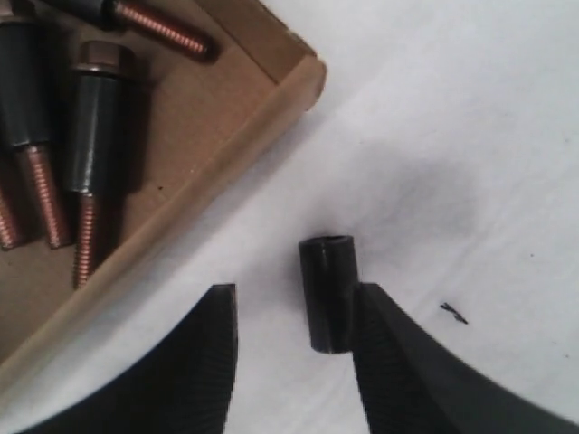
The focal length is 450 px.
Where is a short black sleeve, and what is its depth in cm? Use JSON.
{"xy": [327, 291], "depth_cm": 13.7}
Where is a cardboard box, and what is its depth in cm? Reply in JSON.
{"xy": [227, 154], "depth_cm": 9.9}
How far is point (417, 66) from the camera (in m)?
0.148
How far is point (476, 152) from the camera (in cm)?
15.0
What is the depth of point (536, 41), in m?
0.150
